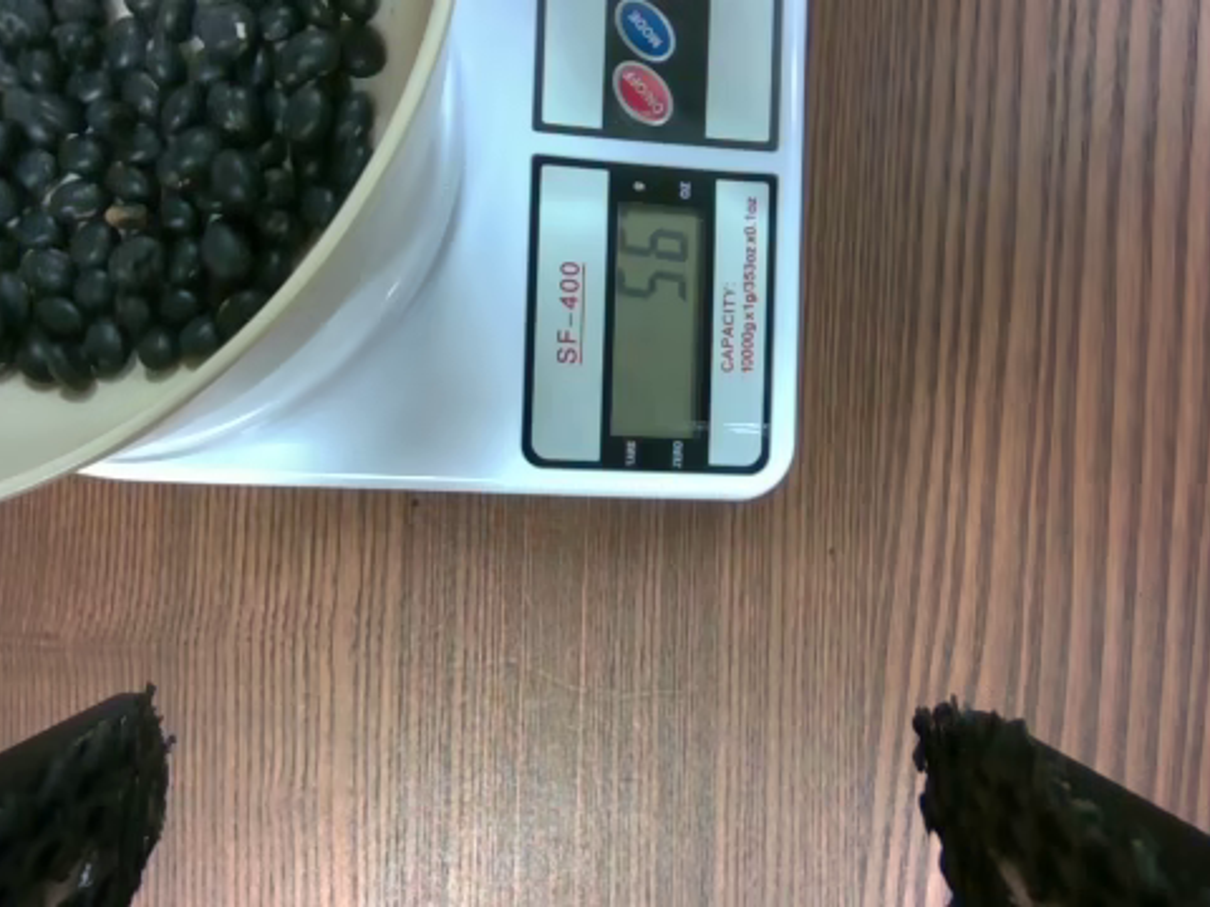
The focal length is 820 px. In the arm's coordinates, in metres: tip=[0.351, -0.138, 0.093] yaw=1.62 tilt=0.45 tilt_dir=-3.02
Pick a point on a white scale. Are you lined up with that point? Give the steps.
White scale: at (553, 356)
Spot straight below the gripper: (576, 592)
Error right in the picture ≈ -0.005 m
Error up in the picture ≈ 0.054 m
Picture right, in the arm's axes = (cos(yaw), sin(yaw)) = (cos(1.62), sin(1.62)) = (-0.049, 0.999)
Picture up, in the arm's axes = (-sin(yaw), cos(yaw)) = (-0.999, -0.049)
Move = error right × picture right + error up × picture up = -0.005 × (-0.049, 0.999) + 0.054 × (-0.999, -0.049) = (-0.054, -0.008) m
Target = tip + move = (0.351, -0.138) + (-0.054, -0.008) = (0.297, -0.146) m
Length of the move = √((-0.054)² + (-0.008)²) = 0.055 m
Lined up (within 0.02 m)? 0.055 ≥ 0.02, so no
